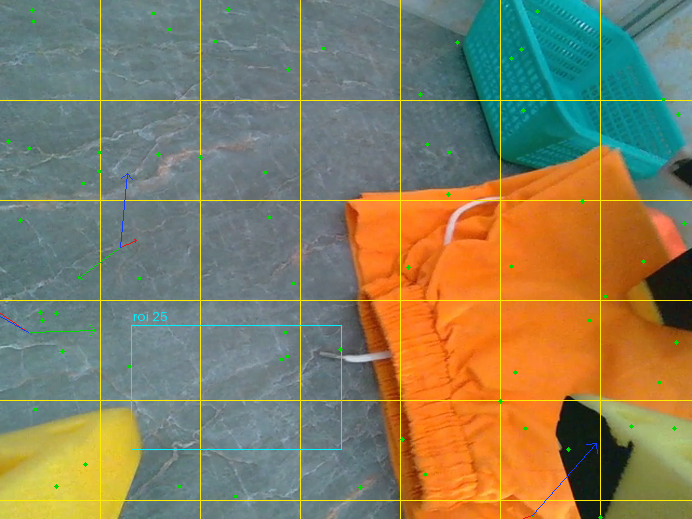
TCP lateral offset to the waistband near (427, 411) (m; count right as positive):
0.056
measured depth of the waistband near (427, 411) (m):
0.289
